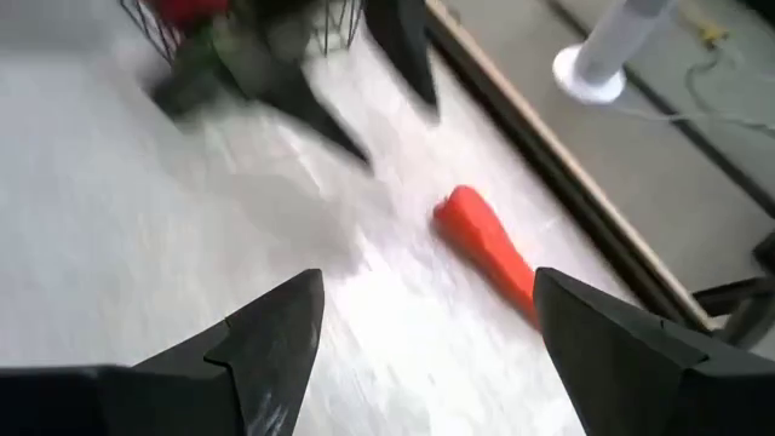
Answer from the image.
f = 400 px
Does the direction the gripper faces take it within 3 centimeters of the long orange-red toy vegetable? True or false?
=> False
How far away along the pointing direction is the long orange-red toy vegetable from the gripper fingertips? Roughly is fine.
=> 19 centimeters
